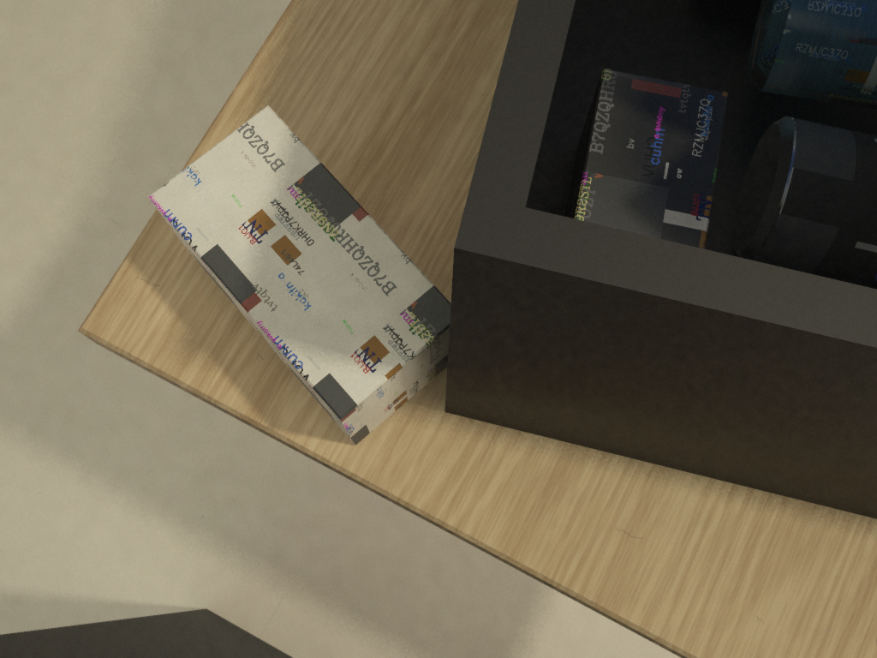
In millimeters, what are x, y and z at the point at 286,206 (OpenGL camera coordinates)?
(-61, 49, -378)

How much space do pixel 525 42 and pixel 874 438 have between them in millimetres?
162

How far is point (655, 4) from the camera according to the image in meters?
0.481

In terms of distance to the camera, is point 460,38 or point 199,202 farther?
point 460,38

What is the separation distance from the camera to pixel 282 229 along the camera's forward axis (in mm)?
376

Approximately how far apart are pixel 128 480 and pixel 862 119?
2.899 ft

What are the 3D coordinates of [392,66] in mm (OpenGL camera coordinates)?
(-23, 132, -475)

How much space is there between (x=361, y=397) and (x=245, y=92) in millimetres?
195

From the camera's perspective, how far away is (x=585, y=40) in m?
0.476

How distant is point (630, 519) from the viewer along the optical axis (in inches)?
16.44

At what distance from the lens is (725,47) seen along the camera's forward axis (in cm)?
47.5

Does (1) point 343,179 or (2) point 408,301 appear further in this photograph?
(1) point 343,179

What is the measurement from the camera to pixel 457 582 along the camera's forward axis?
1.056 m

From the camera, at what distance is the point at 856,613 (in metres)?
0.407

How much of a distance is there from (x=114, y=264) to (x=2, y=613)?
0.418m

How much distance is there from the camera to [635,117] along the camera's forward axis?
386 mm

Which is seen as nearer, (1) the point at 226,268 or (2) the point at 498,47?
(1) the point at 226,268

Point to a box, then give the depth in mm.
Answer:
(310,272), 371 mm
